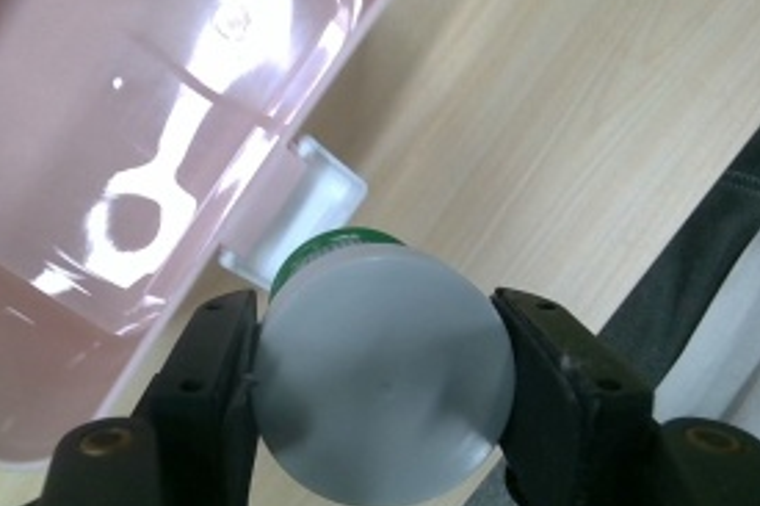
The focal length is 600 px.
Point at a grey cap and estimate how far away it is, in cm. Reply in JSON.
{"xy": [382, 369], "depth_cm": 9.0}
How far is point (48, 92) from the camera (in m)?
0.271
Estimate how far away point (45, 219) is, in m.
0.284
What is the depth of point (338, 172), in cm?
18.9
